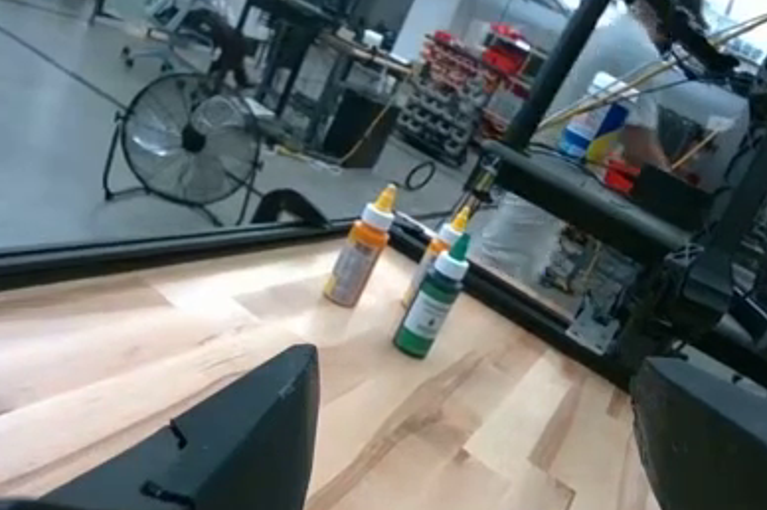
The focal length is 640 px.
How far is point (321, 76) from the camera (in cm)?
382.7
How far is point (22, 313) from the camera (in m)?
0.40
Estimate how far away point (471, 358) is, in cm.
66.4
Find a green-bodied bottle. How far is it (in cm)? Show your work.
Location: (443, 279)
Edges: (407, 352), (467, 236)
Size in the image = √((467 − 407)² + (352 − 236)²) = 131 px
True size ≈ 12.0 cm
Depth = focal length × true size / size in the image = 640 × 12.0 / 131 = 58.6 cm
